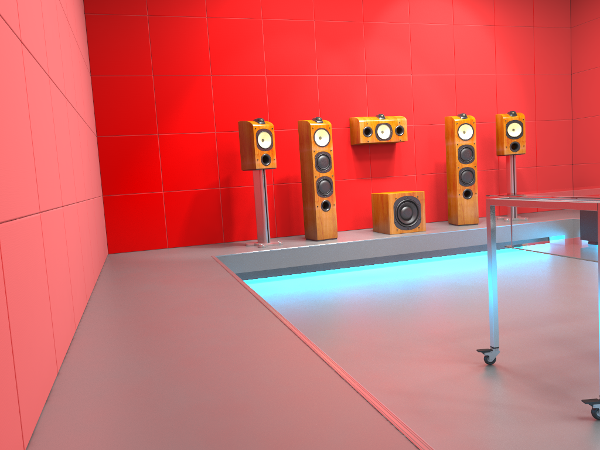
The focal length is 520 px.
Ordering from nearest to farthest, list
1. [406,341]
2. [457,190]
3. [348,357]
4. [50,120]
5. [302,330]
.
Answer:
[50,120] < [348,357] < [406,341] < [302,330] < [457,190]

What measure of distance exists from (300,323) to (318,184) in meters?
1.76

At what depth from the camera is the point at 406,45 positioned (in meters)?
5.15

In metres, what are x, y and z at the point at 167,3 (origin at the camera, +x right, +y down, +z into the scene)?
(-1.14, -1.90, 4.45)

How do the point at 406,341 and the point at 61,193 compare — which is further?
the point at 406,341

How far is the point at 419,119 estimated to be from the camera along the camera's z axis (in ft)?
17.2

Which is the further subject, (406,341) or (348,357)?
(406,341)

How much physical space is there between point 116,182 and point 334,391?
3.59 m

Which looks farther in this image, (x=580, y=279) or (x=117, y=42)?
(x=117, y=42)

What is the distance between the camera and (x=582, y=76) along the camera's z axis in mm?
5650

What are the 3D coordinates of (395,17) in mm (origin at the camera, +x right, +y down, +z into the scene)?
(934, -2032, 5097)

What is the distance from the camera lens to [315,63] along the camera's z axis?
489 cm

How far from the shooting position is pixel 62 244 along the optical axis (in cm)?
193

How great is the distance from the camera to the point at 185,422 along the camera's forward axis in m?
1.23

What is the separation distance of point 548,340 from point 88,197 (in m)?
2.63

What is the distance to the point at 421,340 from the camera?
247cm

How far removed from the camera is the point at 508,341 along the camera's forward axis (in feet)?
7.78

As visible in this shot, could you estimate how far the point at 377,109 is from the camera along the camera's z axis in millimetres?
5107

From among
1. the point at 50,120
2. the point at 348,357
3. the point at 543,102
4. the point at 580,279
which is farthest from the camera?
the point at 543,102

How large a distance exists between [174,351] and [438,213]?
4.13 m

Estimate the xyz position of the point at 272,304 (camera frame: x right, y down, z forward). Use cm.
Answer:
(-18, 51, 334)

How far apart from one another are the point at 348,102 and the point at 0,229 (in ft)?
13.9

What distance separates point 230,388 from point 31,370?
1.62 ft
